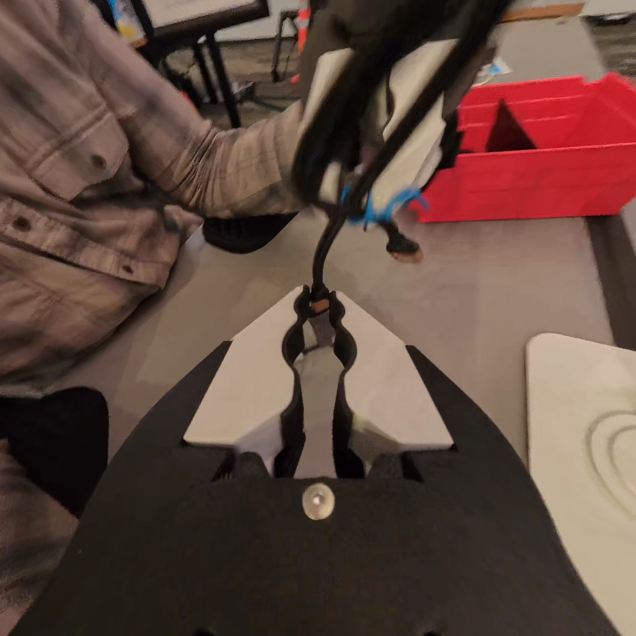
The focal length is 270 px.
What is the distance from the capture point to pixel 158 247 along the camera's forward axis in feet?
1.221

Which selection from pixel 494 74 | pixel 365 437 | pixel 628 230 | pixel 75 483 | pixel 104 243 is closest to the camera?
pixel 365 437

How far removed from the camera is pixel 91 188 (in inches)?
11.33

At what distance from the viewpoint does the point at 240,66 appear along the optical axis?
11.427 ft

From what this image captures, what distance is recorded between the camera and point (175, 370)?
1.020 ft

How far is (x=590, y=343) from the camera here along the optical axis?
272mm

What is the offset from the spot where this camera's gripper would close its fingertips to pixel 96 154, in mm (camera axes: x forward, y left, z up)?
(120, 226, 152)

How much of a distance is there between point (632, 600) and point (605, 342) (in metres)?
0.209

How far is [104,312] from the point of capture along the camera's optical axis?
30.8 centimetres

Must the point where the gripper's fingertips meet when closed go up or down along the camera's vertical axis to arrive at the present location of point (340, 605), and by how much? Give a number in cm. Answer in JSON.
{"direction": "down", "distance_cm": 5.6}

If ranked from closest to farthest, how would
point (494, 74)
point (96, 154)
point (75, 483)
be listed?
point (75, 483), point (96, 154), point (494, 74)

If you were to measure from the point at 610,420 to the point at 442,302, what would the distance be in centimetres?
17.4

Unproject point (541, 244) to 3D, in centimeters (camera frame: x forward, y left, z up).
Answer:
(35.9, -30.0, 9.9)

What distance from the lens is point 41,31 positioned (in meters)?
0.229

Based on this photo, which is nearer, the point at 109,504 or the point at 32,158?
the point at 109,504

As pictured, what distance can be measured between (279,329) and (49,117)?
1.070 feet

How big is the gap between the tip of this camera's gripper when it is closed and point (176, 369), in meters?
0.241

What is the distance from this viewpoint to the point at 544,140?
46.2cm

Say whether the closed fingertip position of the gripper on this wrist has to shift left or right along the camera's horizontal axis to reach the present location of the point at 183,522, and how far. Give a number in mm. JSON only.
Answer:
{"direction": "left", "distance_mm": 24}

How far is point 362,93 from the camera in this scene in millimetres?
131

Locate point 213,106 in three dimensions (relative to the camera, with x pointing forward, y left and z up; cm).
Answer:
(285.6, 111.8, 226.4)

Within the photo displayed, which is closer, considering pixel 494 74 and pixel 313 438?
pixel 313 438

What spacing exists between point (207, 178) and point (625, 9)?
530.6cm

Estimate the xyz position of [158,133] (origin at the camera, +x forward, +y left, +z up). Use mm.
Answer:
(314, 188, 217)

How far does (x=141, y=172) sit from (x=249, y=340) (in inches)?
15.15

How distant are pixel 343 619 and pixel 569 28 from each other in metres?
1.746

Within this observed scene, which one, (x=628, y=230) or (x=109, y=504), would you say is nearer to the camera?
(x=109, y=504)
